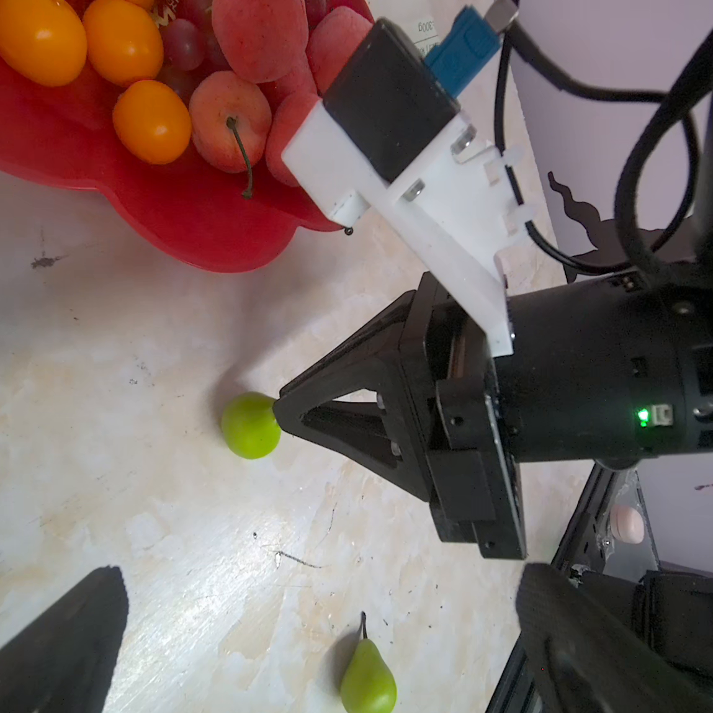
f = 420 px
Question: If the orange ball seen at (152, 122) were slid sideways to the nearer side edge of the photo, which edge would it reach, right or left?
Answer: Left

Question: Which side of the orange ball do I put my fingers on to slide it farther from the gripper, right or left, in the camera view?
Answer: Right

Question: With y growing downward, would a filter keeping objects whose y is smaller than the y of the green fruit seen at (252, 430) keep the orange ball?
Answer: Yes

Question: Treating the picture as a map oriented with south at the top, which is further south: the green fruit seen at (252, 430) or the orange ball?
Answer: The orange ball

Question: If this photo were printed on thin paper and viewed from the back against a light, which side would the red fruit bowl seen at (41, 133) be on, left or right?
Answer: Right

